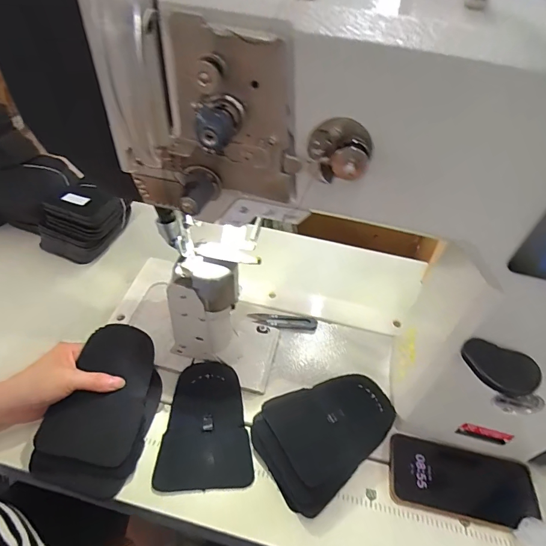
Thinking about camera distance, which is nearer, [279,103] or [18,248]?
[279,103]

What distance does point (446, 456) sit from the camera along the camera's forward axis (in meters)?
0.472

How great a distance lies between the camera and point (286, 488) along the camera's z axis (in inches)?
16.00

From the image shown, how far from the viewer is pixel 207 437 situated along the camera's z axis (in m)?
0.453

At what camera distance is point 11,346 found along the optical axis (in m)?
0.521

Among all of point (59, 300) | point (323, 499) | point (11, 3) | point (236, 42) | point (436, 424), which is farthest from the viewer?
point (59, 300)

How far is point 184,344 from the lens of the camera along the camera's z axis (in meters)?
0.495

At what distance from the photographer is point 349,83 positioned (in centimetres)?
21.2

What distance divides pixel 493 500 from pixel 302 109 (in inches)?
21.64

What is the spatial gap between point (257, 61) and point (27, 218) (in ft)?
1.924

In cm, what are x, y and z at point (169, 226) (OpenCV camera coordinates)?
(-10.0, -4.4, 37.5)

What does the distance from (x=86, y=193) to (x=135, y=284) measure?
18.1cm

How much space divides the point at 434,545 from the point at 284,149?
41.4 centimetres

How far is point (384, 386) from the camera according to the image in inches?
20.14

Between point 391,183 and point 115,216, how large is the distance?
1.719ft

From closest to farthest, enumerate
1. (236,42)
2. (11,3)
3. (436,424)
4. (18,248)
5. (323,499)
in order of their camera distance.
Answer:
1. (236,42)
2. (11,3)
3. (323,499)
4. (436,424)
5. (18,248)

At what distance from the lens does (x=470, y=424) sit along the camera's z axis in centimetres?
42.7

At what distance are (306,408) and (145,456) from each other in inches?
7.47

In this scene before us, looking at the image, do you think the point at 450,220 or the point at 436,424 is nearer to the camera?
the point at 450,220

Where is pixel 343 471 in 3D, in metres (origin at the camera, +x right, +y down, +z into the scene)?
(0.075, 0.211, 0.413)

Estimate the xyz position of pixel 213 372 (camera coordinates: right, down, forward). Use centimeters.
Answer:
(-7.6, 12.7, 49.5)

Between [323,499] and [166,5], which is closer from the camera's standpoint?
[166,5]

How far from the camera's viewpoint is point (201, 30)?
206mm
